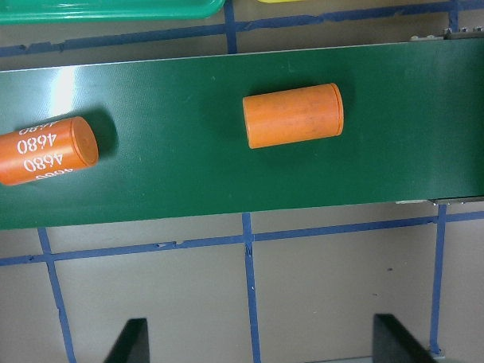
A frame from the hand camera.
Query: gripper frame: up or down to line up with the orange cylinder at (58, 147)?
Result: up
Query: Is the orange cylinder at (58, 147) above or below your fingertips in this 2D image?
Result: above
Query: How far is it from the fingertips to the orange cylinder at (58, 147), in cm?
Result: 24.3
